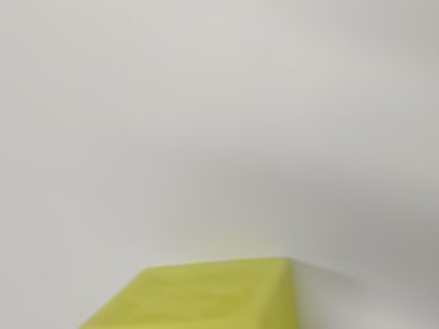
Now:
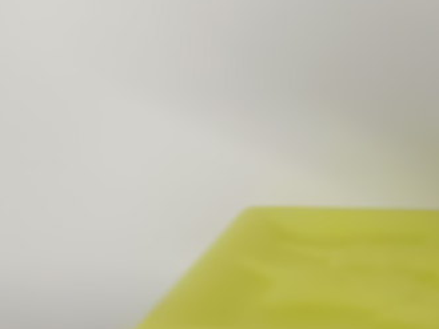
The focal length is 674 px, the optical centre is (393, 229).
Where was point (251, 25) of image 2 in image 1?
[127, 188]
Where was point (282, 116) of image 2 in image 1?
[148, 226]
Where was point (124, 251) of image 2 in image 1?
[84, 297]
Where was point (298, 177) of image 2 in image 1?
[161, 253]
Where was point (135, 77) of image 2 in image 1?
[78, 217]
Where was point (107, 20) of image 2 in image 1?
[61, 193]
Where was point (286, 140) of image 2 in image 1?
[152, 237]
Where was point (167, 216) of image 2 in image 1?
[102, 278]
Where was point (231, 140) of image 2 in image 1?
[126, 240]
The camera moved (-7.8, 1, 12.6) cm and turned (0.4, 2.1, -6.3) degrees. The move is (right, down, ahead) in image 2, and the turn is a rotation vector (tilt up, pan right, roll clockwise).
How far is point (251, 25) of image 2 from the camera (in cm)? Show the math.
In image 1: (127, 188)
Lens distortion: small
With the camera's turn undone = (127, 188) rotated by (-0.4, -2.1, 6.3) degrees = (104, 161)
Parallax in x = 104 - 251 = -147 px
Pixels from centre = 104 - 393 = -289 px
Depth = (focal length * move right - pixels from centre * move ahead) / parallax = (674 * (-7.8) - (-289) * 12.6) / (-147) = (-5257.2 - (-3641.4)) / (-147) = -1615.8 / (-147) = 11.0 cm
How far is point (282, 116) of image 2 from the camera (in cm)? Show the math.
In image 1: (148, 226)
Lens distortion: small
With the camera's turn undone = (148, 226) rotated by (-0.4, -2.1, 6.3) degrees = (121, 202)
Parallax in x = 121 - 282 = -161 px
Pixels from centre = 121 - 393 = -272 px
Depth = (focal length * move right - pixels from centre * move ahead) / parallax = (674 * (-7.8) - (-272) * 12.6) / (-161) = (-5257.2 - (-3427.2)) / (-161) = -1830 / (-161) = 11.4 cm
